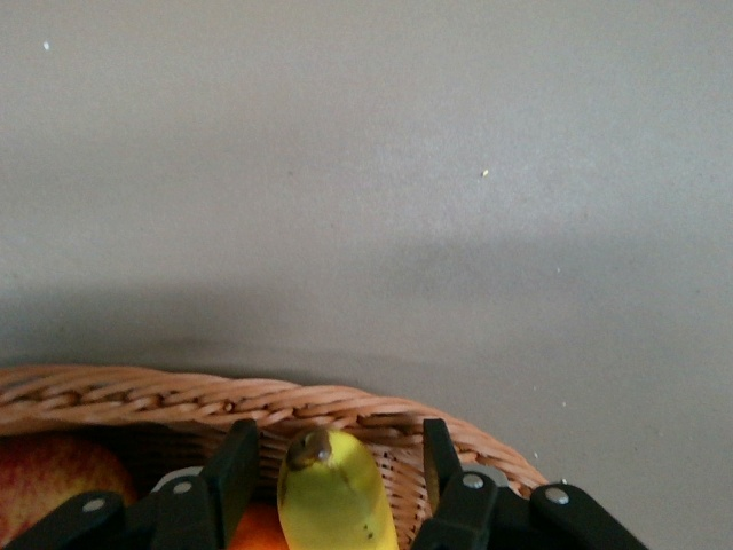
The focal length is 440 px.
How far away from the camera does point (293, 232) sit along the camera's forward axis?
21.6 cm

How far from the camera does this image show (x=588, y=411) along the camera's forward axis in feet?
0.814

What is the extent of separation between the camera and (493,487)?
0.362 ft

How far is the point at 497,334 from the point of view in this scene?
23.6cm

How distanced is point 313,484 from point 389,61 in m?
0.191

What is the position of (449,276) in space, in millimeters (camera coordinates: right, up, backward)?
(42, 0, -230)

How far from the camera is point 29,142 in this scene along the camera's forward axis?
195 mm

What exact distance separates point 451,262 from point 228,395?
12.9 centimetres

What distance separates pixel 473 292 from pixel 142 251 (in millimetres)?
164

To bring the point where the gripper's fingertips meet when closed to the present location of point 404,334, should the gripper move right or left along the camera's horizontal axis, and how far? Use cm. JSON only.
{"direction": "right", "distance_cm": 2.9}

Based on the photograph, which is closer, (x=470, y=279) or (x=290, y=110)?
(x=290, y=110)

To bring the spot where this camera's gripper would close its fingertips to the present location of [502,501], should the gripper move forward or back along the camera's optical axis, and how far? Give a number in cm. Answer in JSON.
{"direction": "back", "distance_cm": 5.4}

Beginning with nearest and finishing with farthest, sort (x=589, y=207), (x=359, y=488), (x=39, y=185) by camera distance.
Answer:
(x=359, y=488)
(x=39, y=185)
(x=589, y=207)

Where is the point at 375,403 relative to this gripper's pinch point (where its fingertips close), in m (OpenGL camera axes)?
(0.013, 0.013, 0.002)

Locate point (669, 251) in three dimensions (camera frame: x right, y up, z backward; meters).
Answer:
(0.170, 0.014, -0.249)

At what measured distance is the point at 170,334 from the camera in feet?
0.691

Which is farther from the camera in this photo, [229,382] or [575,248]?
[575,248]

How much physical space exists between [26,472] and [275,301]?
4.40 inches

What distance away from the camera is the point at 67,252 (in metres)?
0.201

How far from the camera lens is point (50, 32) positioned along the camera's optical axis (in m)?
0.194

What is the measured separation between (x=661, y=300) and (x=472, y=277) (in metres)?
0.115

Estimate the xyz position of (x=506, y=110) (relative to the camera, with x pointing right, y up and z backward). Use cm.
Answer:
(7.1, 8.6, -22.8)

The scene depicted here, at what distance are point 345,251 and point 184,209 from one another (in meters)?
0.078

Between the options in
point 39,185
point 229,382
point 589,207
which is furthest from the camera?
point 589,207

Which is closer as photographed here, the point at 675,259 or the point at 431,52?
the point at 431,52

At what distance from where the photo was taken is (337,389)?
0.163m

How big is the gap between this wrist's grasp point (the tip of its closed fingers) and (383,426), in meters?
0.016
